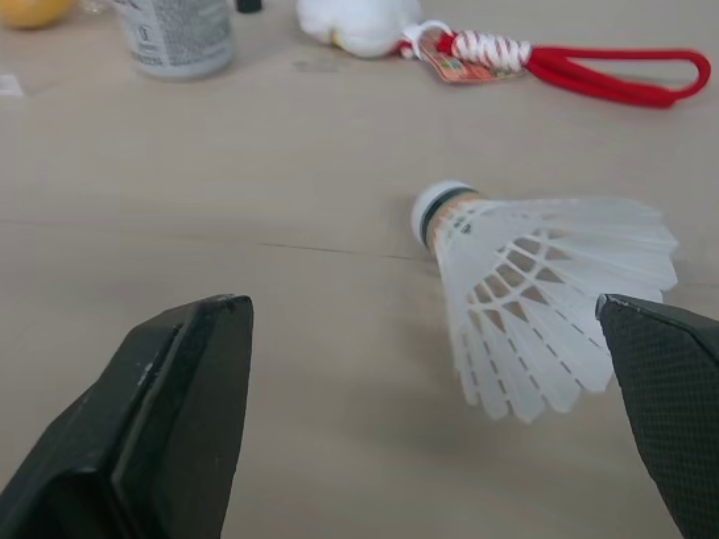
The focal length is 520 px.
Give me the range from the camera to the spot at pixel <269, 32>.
~33.2 cm
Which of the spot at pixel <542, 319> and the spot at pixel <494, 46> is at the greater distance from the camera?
The spot at pixel <494, 46>
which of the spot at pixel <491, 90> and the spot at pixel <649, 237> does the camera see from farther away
The spot at pixel <491, 90>
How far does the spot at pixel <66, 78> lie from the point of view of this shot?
~29.3 cm
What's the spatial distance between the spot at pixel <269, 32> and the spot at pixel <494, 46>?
~14.7 cm
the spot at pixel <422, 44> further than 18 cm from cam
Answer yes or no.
Yes
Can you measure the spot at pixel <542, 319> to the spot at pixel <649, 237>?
~4.8 cm
